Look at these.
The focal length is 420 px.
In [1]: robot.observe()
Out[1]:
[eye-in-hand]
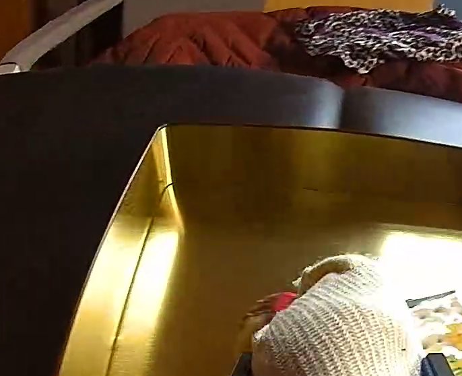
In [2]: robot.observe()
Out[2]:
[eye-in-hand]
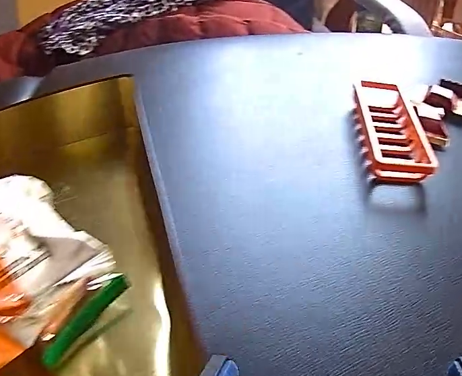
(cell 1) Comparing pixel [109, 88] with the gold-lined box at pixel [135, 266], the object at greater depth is pixel [109, 88].
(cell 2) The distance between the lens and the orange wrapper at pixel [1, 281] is 15.5 cm.
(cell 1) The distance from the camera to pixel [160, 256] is 26.1 cm.
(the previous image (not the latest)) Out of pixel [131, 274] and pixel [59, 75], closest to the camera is pixel [131, 274].
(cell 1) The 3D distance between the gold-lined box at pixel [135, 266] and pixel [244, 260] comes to 6.9 cm.
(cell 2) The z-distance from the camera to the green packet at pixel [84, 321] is 20.3 cm.
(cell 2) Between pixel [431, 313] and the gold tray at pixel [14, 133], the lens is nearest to pixel [431, 313].
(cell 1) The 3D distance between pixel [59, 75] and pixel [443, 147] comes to 49.0 cm.
